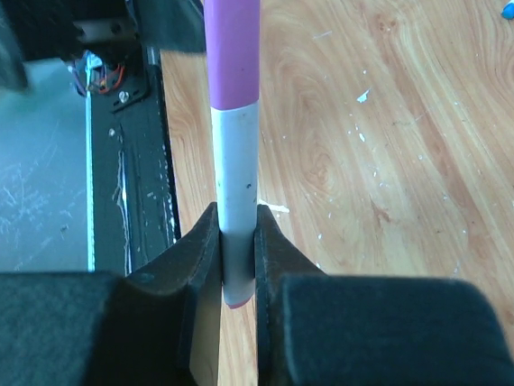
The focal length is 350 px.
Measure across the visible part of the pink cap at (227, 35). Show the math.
True span ≈ 1.2 cm
Edges: (206, 35), (259, 35)
Span in pixels = 259 - 206 = 53 px
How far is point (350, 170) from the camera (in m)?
0.32
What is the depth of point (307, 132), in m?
0.35
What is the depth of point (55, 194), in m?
0.49
